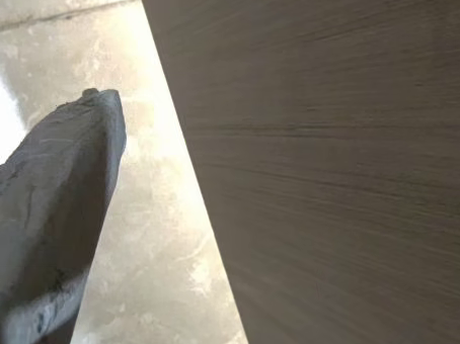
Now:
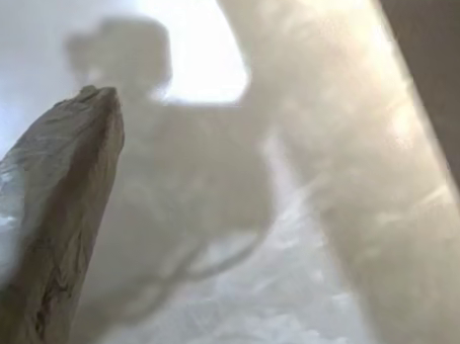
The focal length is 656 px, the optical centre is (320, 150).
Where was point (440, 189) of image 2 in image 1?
[236, 341]
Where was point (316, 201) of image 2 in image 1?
out of view
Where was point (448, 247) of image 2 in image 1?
out of view
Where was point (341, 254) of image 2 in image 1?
out of view
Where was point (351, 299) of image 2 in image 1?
out of view
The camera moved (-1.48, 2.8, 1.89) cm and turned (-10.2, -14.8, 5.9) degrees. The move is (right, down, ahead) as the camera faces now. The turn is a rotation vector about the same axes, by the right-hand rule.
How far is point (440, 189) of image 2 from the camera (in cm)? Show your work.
Match in image 1: (236, 341)
Lens distortion: small
Without the rotation = (236, 341) rotated by (10.2, 14.8, -5.9) degrees = (420, 218)
Parallax in y = 218 - 189 = 29 px
Pixels from centre = 218 - 150 = 68 px
Depth = (focal length * move down - pixels from centre * move ahead) / parallax = (656 * 2.8 - 68 * 1.89) / 29 = (1836.8 - 128.52) / 29 = 1708.28 / 29 = 58.9 cm
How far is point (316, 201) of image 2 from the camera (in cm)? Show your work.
Match in image 1: out of view, so can't triangulate
Depth ~ 55.3 cm
